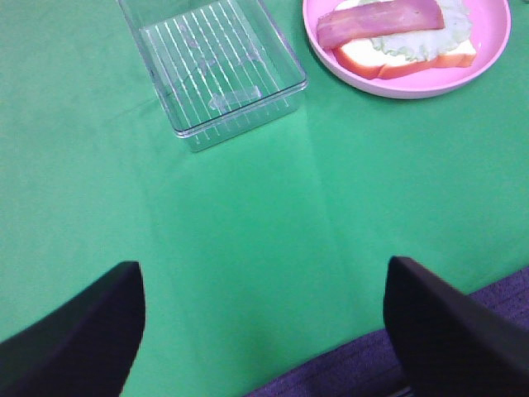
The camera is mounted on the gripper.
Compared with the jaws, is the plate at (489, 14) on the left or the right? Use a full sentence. To reach the plate at (489, 14), the hand has to go right.
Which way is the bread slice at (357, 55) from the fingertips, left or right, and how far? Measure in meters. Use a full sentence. The lateral move that lines the hand up with the bread slice at (357, 55) is 0.101 meters right.
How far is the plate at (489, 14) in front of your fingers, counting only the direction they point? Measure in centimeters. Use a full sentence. The axial distance from the jaws to the plate at (489, 14) is 36.6 centimeters.
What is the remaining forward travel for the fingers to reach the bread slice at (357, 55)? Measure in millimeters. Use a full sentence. In the gripper's forward direction, the gap from the tips to the bread slice at (357, 55) measures 331 millimeters.
